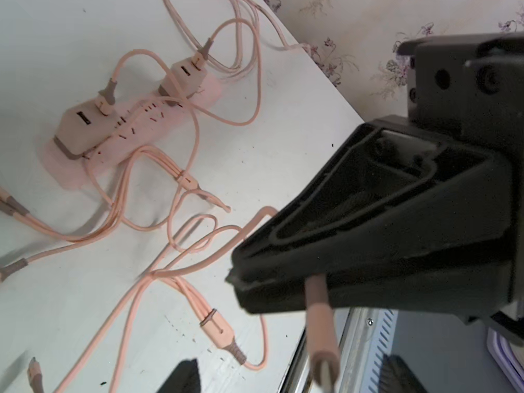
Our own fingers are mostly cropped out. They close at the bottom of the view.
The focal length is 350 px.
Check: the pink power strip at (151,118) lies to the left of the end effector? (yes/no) yes
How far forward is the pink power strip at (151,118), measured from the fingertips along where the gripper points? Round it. The pink power strip at (151,118) is 31 centimeters ahead.
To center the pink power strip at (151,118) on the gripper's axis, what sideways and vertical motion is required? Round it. The sideways and vertical offset from the gripper's axis to the pink power strip at (151,118) is 16 centimeters to the left and 3 centimeters down.
